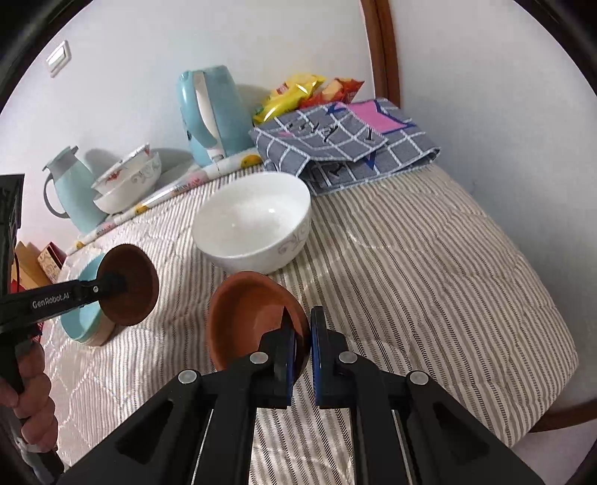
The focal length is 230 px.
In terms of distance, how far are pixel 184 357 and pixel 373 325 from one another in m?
0.180

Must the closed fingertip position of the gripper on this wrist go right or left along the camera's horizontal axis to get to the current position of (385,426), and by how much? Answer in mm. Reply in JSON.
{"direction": "right", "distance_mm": 20}

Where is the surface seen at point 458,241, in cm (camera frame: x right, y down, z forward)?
(17.5, -1.4, 21.6)

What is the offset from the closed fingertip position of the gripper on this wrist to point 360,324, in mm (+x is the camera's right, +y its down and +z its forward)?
(47, 23, 55)

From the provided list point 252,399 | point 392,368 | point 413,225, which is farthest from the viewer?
point 413,225

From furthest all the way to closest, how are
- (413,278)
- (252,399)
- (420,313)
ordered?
(413,278)
(420,313)
(252,399)

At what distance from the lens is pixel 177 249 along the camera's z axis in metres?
0.290

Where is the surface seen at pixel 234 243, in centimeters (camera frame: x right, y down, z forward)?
(-7.5, -1.2, 24.1)

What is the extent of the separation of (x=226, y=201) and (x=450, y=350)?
271 mm

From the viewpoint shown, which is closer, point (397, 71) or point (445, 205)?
point (445, 205)

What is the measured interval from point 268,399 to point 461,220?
28.3 centimetres

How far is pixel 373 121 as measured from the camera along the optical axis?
322 mm

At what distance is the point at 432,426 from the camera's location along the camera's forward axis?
0.040 m

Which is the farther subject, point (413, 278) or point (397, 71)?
point (397, 71)

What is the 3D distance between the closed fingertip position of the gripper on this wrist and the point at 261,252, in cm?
6.9

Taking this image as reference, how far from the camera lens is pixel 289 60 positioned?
407mm

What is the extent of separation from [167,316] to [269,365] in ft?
0.684

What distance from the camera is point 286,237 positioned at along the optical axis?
0.592ft

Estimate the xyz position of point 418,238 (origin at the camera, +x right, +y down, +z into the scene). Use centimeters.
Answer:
(12.6, -1.7, 22.9)

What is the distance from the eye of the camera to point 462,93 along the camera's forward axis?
0.891ft

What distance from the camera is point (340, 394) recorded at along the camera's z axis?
0.203 feet

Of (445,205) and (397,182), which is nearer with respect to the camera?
(445,205)

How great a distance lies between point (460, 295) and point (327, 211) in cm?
18.0

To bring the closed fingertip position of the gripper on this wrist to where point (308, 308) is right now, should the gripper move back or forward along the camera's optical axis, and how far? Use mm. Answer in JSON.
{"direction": "forward", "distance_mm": 74}

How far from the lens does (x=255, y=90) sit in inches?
17.56

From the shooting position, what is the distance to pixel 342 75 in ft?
1.498

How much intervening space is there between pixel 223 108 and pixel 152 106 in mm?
246
